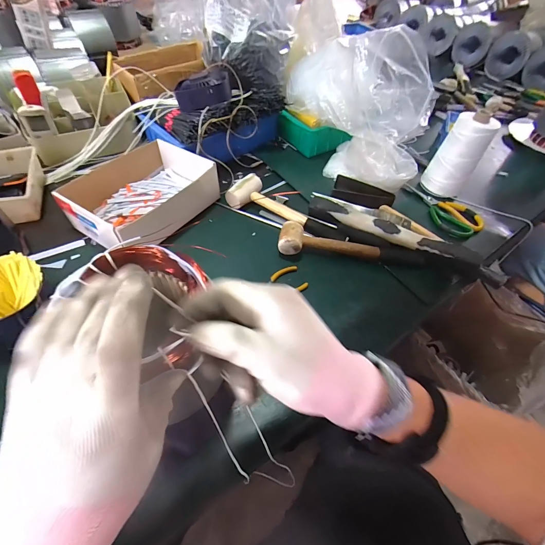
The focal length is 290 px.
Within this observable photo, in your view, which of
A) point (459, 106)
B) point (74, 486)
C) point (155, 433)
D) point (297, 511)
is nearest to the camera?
point (74, 486)

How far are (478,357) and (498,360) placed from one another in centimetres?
6.3

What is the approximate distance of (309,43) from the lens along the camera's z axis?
32.65 inches

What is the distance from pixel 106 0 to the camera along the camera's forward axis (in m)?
1.043

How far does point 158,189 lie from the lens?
0.593 m

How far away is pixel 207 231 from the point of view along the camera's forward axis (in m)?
0.570

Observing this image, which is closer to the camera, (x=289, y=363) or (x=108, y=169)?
(x=289, y=363)

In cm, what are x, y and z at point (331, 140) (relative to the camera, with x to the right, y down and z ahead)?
(15.5, -34.9, 75.9)

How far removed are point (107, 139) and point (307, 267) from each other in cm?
56.5

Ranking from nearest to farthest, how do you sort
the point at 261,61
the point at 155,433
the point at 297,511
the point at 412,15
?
the point at 155,433, the point at 297,511, the point at 261,61, the point at 412,15

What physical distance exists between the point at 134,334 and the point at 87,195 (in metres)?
0.505

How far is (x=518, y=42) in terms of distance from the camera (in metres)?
1.222

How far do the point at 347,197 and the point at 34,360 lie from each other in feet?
1.911

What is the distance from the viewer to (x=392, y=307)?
48.9cm

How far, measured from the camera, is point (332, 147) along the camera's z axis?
76.9cm

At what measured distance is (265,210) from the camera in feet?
1.970

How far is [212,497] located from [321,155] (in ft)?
2.432

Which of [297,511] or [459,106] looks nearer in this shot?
[297,511]

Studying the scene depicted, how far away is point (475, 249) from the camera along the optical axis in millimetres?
598

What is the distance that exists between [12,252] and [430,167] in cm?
82.0

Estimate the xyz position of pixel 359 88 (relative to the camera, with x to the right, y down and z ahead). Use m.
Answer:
(0.170, -0.361, 0.562)

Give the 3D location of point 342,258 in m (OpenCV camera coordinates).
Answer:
(0.129, -0.025, 0.528)
